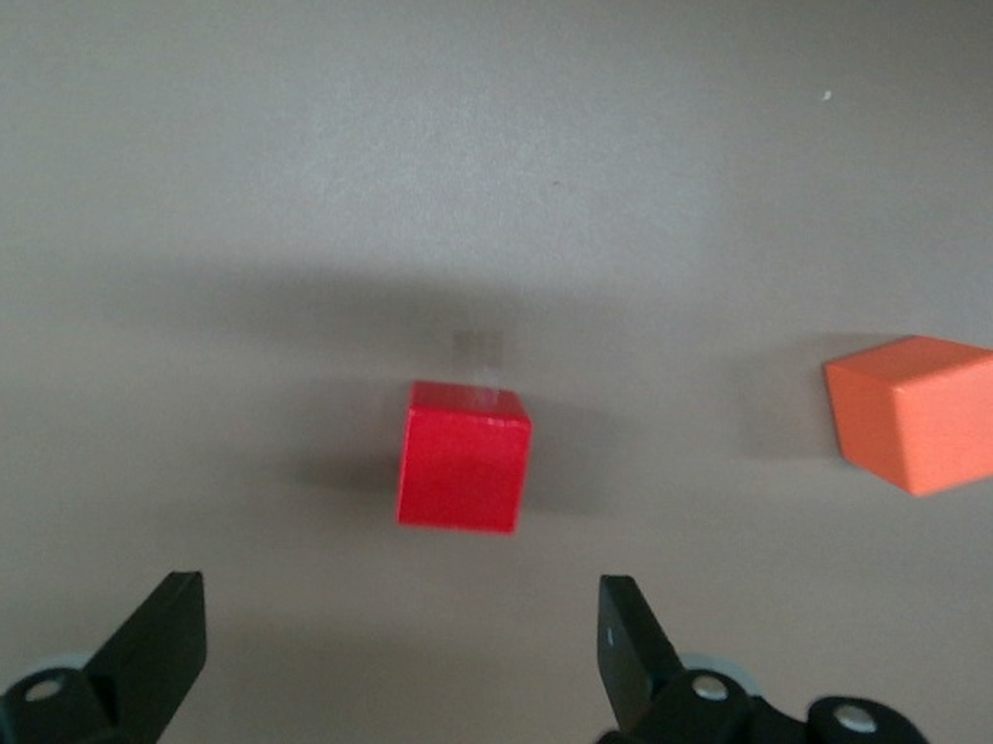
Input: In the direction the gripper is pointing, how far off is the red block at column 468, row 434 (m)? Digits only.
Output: 0.090
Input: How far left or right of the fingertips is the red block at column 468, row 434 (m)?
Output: right by 0.019
